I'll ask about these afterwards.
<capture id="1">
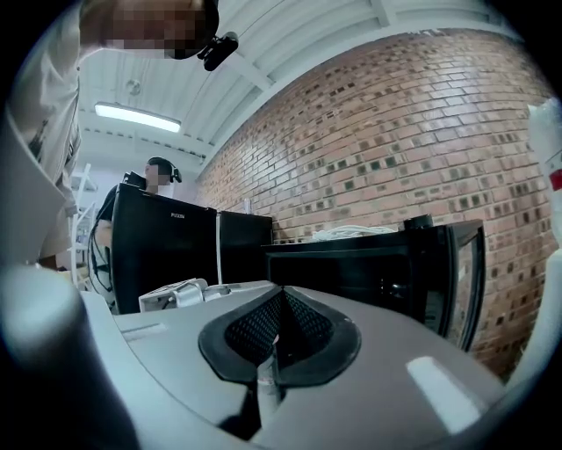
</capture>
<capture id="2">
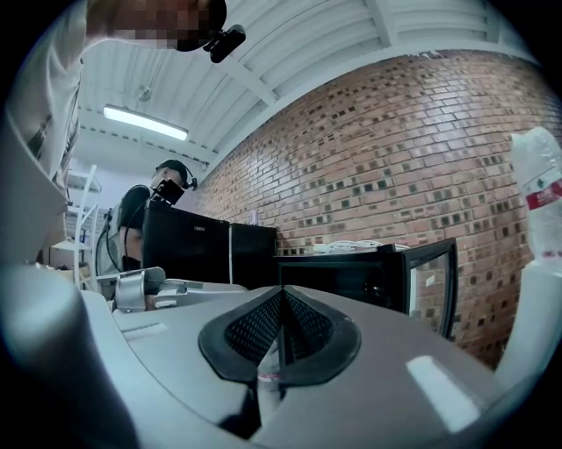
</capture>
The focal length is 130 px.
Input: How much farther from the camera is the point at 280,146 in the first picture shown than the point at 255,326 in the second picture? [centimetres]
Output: 82.8 centimetres
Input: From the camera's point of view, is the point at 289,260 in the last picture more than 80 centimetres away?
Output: no
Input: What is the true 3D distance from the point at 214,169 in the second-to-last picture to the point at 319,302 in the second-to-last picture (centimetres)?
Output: 213.4 centimetres
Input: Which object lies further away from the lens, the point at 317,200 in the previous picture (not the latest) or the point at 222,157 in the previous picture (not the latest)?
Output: the point at 222,157 in the previous picture (not the latest)
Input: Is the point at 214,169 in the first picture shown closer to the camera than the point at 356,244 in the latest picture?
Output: no
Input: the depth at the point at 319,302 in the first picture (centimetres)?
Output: 7.9 centimetres
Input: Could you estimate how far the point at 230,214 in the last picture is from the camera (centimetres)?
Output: 145.6 centimetres
